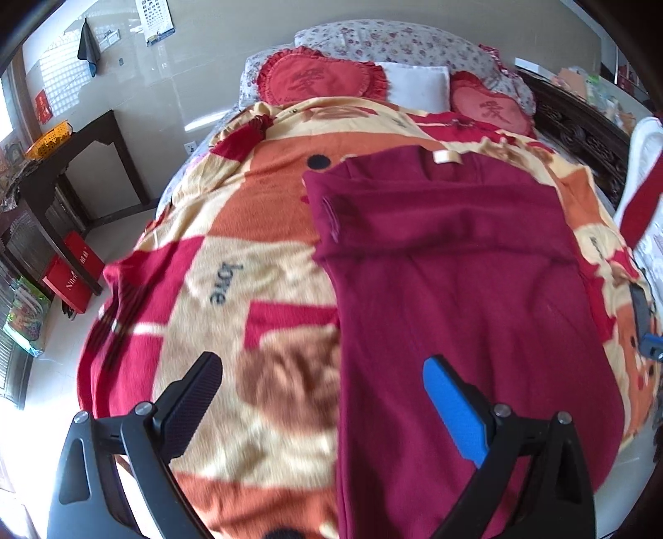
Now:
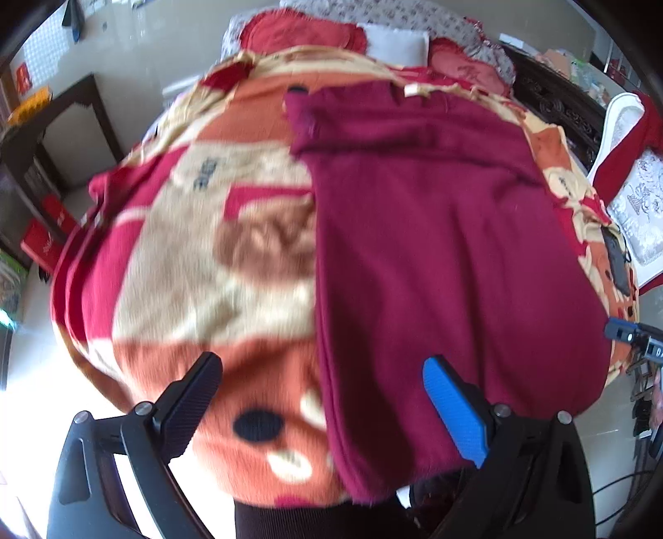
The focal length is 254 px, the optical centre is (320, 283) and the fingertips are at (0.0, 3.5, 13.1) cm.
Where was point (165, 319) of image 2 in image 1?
[195, 453]
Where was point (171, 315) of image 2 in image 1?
[201, 450]
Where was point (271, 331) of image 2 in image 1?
[296, 482]
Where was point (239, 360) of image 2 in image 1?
[268, 503]
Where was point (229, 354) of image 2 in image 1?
[259, 498]
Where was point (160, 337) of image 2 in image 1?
[193, 470]
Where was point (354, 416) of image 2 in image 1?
out of view
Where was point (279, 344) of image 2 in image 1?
[303, 493]
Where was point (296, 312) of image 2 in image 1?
[318, 463]
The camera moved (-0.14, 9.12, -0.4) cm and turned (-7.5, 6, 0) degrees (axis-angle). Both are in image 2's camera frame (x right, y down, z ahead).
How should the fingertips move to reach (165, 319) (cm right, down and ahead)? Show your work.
Same point in image 1: (195, 453)
Lens distortion: too large to triangulate
Estimated depth ≈ 16.4 cm
Right of the camera ≈ -11.6 cm
Down from the camera ≈ 2.7 cm
Offset = (right, down, depth) − fingertips = (-11.6, 2.7, 16.4) − (0.0, 3.5, 13.1) = (-11.6, -0.8, 3.3) cm
Between the fingers? no
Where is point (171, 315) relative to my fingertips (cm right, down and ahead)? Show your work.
Same point in image 1: (201, 450)
Lens distortion: too large to triangulate
Estimated depth ≈ 16.7 cm
Right of the camera ≈ -11.2 cm
Down from the camera ≈ 2.4 cm
Offset = (right, down, depth) − fingertips = (-11.2, 2.4, 16.7) − (0.0, 3.5, 13.1) = (-11.2, -1.1, 3.6) cm
Between the fingers? no
